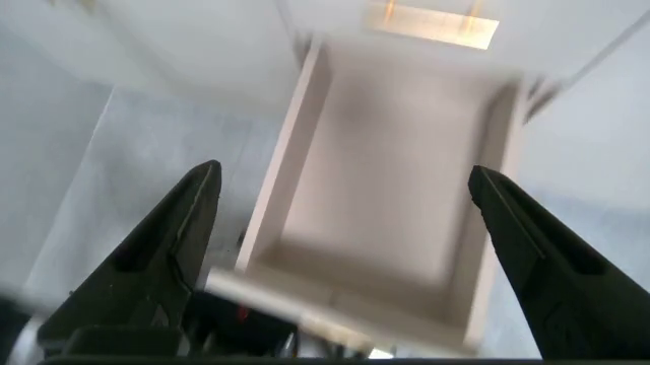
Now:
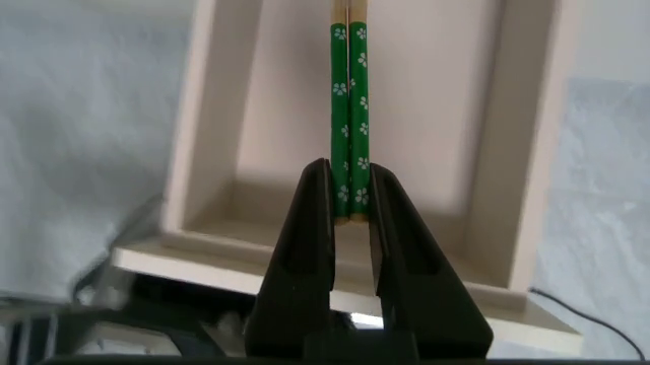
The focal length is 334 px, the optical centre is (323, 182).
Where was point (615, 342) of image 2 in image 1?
out of view
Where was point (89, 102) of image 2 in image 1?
[166, 159]
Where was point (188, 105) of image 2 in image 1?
[263, 185]
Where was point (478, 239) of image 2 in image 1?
[453, 306]
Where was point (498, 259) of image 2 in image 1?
[461, 319]
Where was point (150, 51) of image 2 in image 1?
[221, 126]
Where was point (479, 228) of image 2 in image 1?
[455, 298]
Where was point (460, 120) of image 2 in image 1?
[449, 216]
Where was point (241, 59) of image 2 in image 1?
[298, 155]
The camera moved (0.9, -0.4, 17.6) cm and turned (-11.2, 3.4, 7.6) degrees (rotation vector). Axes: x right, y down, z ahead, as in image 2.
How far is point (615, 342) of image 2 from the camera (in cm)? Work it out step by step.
In image 1: out of view, so can't triangulate
Depth ≈ 79.9 cm
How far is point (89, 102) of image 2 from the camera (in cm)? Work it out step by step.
In image 1: (166, 159)
Lens distortion: small
Without the rotation = (166, 159) rotated by (11.2, -3.4, -7.6) degrees = (130, 114)
Parallax in x = 130 - 89 = 41 px
Pixels from centre = 130 - 323 = -193 px
Depth = (focal length * move right - pixels from centre * move ahead) / parallax = (334 * 0.9 - (-193) * 17.6) / 41 = (300.6 - (-3396.8)) / 41 = 3697.4 / 41 = 90.2 cm
